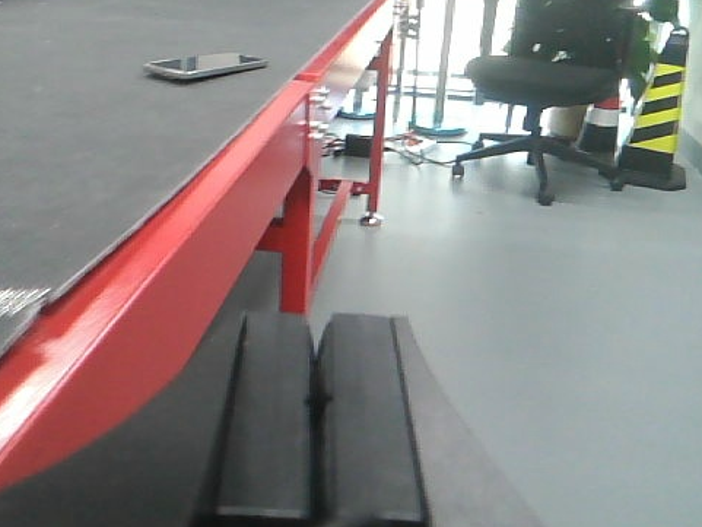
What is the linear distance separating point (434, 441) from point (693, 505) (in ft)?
5.346

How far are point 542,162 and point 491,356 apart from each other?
4.600 feet

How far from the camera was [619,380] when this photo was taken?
1885mm

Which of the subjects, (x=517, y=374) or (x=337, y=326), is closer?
(x=337, y=326)

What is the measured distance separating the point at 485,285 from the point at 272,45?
53.42 inches

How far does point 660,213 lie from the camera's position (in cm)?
294.7

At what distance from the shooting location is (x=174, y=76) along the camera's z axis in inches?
33.45

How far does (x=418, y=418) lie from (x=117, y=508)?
4.1cm

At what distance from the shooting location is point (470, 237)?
2633mm

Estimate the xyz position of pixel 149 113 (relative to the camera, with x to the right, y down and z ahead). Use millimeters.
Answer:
(-205, -154, 714)

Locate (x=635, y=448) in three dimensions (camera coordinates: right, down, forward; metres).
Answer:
(0.617, 0.400, 1.654)

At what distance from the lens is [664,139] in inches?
126.23

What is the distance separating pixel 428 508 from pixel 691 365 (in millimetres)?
2089

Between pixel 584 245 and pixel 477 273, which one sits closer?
pixel 477 273

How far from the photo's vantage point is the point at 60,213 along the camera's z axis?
486mm

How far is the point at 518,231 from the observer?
271.4cm

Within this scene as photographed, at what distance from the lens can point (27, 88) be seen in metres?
0.757

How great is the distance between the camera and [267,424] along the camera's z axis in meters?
0.092

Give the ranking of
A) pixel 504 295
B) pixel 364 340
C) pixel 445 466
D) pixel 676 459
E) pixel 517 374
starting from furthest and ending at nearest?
1. pixel 504 295
2. pixel 517 374
3. pixel 676 459
4. pixel 364 340
5. pixel 445 466

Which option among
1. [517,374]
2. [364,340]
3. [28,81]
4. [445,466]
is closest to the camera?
[445,466]

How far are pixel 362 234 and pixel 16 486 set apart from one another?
2541 mm

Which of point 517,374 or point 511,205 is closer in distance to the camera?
point 517,374

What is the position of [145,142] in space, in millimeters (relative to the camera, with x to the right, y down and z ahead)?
(-185, -109, 631)
